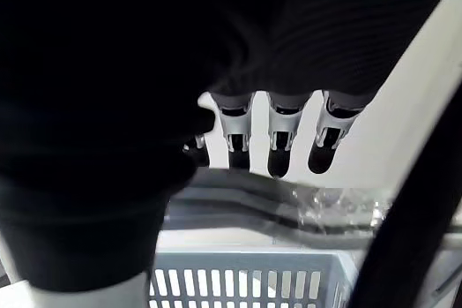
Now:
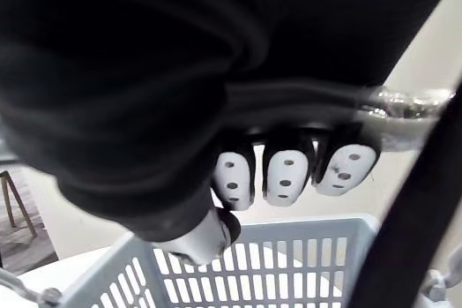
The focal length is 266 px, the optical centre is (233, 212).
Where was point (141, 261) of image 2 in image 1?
hidden
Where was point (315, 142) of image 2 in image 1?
moved
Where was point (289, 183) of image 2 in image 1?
moved
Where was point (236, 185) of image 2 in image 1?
moved
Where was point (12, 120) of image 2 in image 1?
on the gripper
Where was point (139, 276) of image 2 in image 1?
out of view
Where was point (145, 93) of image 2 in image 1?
on the gripper
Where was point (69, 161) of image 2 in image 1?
on the gripper
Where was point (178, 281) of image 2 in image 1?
out of view
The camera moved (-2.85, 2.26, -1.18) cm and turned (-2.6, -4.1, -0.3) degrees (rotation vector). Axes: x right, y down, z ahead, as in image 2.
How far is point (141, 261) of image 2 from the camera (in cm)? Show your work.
Same point in image 1: hidden, so can't triangulate
Depth: about 27.7 cm
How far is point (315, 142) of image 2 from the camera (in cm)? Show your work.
Same point in image 1: it moved, so can't triangulate
Depth: about 10.7 cm
